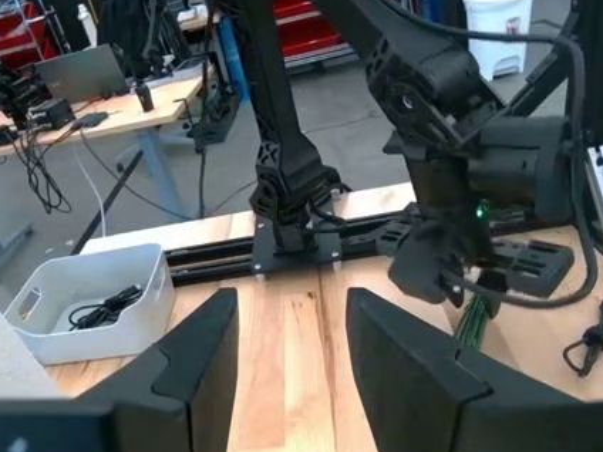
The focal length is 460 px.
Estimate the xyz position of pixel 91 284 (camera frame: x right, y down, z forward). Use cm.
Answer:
(-31.7, 8.9, 66.4)

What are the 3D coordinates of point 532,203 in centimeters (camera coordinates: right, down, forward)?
(17.2, -1.6, 36.3)

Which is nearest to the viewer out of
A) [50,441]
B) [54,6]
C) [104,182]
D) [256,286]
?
[50,441]

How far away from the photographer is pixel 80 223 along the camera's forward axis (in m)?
2.718

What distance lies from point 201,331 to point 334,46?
4363 millimetres

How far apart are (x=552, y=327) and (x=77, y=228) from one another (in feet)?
8.973

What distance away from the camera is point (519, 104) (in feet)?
1.799

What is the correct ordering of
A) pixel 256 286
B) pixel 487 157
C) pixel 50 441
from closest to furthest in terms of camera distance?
pixel 50 441
pixel 487 157
pixel 256 286

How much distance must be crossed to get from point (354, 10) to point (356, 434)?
14.87 inches

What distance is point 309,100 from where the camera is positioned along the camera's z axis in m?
3.828

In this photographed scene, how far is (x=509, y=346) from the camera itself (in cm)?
48.8

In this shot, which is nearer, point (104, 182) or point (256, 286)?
point (256, 286)

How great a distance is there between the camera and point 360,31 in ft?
1.330

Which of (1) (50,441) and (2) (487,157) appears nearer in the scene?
(1) (50,441)

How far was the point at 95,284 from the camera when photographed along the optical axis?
663 millimetres

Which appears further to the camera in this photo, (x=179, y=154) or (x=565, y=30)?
(x=179, y=154)

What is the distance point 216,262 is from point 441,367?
0.626 meters

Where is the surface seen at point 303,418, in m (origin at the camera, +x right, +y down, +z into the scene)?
(0.001, 0.189, 0.451)

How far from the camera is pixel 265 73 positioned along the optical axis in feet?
1.717

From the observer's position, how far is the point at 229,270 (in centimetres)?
65.9

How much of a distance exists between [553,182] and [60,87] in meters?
2.179

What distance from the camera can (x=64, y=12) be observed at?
348.0 centimetres

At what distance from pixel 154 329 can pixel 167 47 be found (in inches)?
101.06
